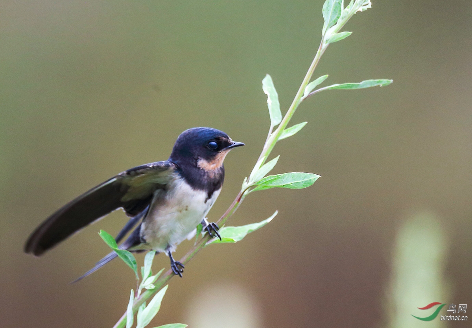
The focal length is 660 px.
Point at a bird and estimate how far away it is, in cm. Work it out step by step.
Pixel: (149, 201)
Edge pixels: (26, 252), (243, 144)
Apparent size = √((243 - 26)² + (252 - 144)²) = 242 px
Real size ≈ 12.1 cm
Depth = focal length × real size / apparent size = 660 × 12.1 / 242 = 33.0 cm
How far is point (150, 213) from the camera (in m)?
0.34
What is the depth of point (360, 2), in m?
0.24
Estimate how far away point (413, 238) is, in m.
0.29
